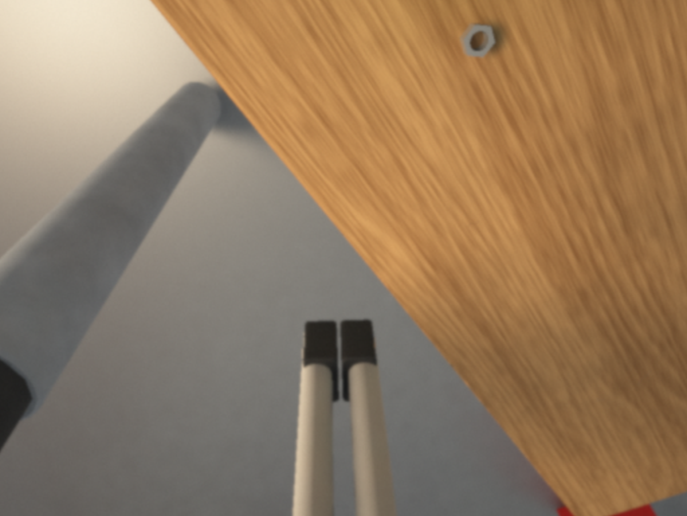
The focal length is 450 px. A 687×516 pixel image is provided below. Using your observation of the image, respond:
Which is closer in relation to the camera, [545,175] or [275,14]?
[275,14]

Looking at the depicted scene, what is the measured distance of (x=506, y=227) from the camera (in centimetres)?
27.3

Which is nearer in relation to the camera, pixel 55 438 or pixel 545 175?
pixel 545 175

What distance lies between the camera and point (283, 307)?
1190 mm

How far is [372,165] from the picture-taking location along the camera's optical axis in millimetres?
247

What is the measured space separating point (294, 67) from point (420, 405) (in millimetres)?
1370

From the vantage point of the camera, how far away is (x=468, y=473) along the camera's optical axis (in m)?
1.67

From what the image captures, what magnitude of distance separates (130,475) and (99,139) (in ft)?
4.12

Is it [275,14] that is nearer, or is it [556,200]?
[275,14]

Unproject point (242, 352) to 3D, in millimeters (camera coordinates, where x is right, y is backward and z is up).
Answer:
(-291, -1276, -271)

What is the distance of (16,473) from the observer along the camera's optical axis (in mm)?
1556

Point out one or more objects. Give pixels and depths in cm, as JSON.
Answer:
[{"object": "nut", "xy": [483, 46], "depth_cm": 21.3}]

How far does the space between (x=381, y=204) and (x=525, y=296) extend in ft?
0.40

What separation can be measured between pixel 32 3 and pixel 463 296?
0.93 m

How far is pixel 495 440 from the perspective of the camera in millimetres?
1558

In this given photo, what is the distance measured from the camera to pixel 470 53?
21.2 cm

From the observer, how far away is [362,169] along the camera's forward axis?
0.25 meters

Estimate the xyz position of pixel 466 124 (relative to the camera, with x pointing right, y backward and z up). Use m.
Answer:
(0.064, -0.237, 0.070)
